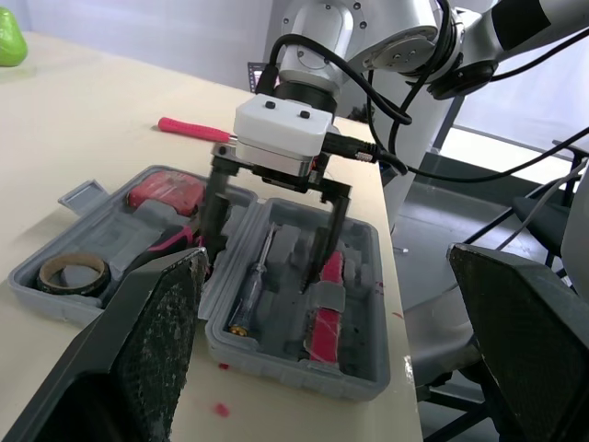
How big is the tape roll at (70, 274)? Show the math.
Actual span ≈ 4.2 cm
Endpoints: (39, 274), (109, 274)
Span in the image = 109 - 39 = 70 px
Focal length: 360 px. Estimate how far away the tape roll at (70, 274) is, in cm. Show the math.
Depth = focal length * actual span / span in the image = 360 * 4.2 / 70 = 21.6 cm
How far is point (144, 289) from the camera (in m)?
0.069
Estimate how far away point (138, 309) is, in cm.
6.4
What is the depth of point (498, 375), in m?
0.081
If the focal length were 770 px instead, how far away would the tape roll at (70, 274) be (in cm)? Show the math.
Depth = focal length * actual span / span in the image = 770 * 4.2 / 70 = 46.2 cm
